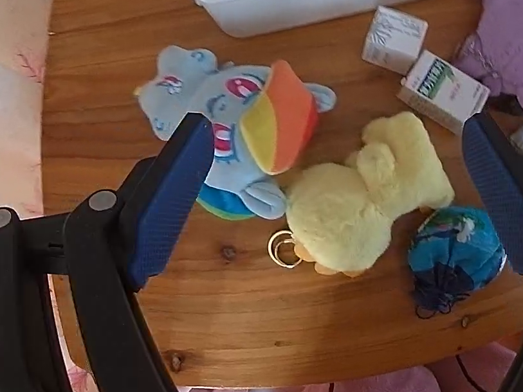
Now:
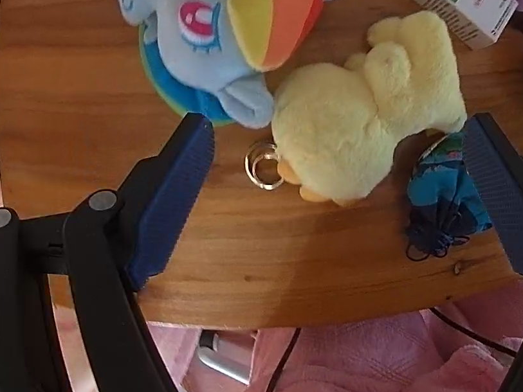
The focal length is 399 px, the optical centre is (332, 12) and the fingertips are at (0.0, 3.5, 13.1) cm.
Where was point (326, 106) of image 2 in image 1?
[327, 198]
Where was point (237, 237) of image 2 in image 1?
[266, 310]
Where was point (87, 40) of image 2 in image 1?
[123, 153]
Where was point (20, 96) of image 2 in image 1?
[65, 200]
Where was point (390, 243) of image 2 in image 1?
[399, 306]
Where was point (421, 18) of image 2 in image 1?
[400, 119]
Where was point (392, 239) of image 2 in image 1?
[400, 302]
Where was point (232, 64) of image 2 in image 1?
[249, 171]
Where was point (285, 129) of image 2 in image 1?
[296, 219]
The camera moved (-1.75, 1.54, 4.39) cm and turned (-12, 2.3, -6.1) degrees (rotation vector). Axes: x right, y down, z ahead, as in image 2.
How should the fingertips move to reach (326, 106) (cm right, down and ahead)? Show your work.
In image 1: (327, 198)
Lens distortion: too large to triangulate
Depth ≈ 18.7 cm
Right of the camera = (x - centre x) · depth / focal length = (326 - 332) · 18.7 / 399 = -0.3 cm
Down from the camera = (y - centre y) · depth / focal length = (106 - 12) · 18.7 / 399 = 4.4 cm
Offset = (right, down, depth) - fingertips = (-0.3, 4.4, 18.7) - (0.0, 3.5, 13.1) = (-0.3, 0.9, 5.6) cm
Between the fingers? no
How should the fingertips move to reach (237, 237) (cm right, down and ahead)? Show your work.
In image 1: (266, 310)
Lens distortion: too large to triangulate
Depth ≈ 20.0 cm
Right of the camera ≈ -5.5 cm
Down from the camera ≈ 13.1 cm
Offset = (right, down, depth) - fingertips = (-5.5, 13.1, 20.0) - (0.0, 3.5, 13.1) = (-5.5, 9.6, 6.9) cm
Between the fingers? no
